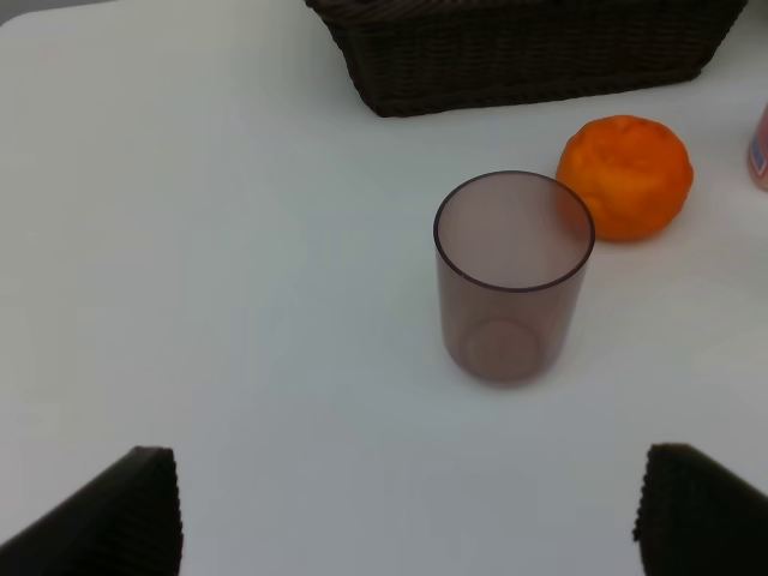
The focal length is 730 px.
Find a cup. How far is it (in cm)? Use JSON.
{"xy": [515, 276], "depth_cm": 39.3}
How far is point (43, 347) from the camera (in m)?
0.43
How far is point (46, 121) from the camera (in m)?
0.54
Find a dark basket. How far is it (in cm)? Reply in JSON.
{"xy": [528, 54], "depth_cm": 47.8}
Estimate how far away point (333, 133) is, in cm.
51.3
